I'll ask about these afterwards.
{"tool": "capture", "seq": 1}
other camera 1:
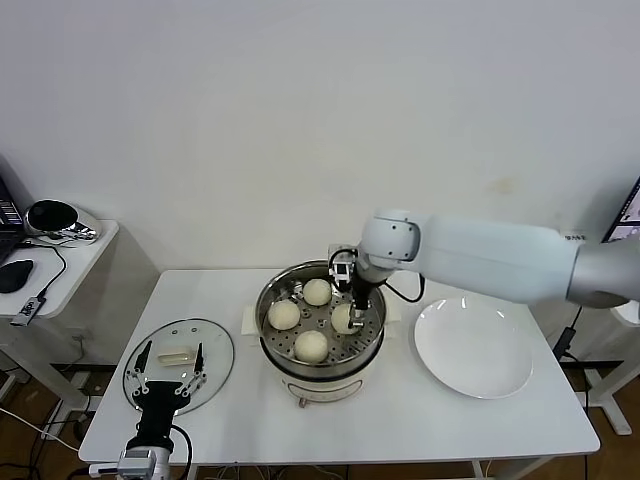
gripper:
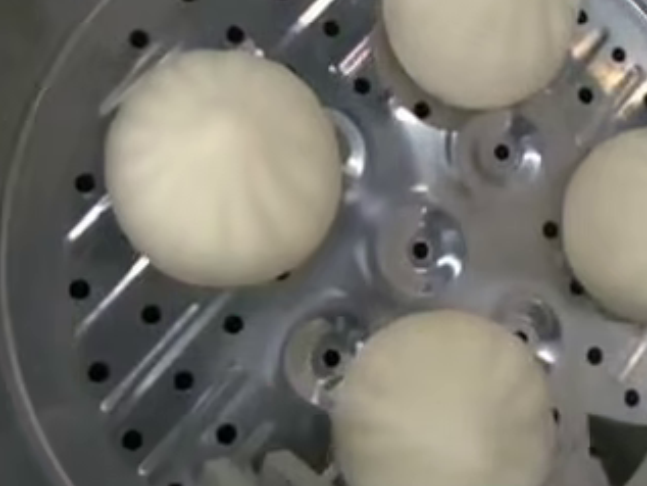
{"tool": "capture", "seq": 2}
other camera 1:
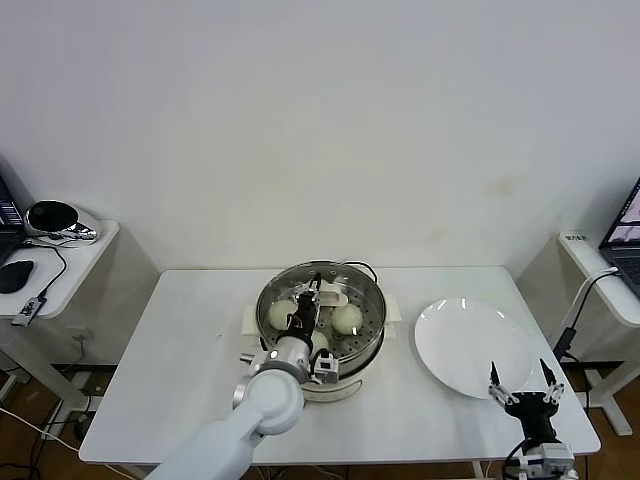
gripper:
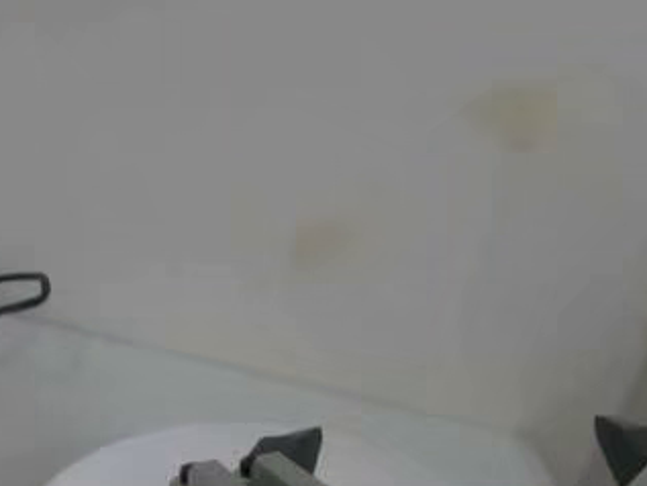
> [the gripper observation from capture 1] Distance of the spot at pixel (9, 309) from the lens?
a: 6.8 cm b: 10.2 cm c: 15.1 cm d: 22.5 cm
d: 22.5 cm
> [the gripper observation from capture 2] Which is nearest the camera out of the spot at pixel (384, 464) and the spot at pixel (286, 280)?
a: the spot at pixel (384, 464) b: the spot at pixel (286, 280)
a: the spot at pixel (384, 464)
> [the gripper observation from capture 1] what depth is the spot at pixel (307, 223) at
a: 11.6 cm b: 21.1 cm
b: 21.1 cm
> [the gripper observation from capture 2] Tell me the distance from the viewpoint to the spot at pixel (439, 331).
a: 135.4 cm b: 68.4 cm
b: 68.4 cm
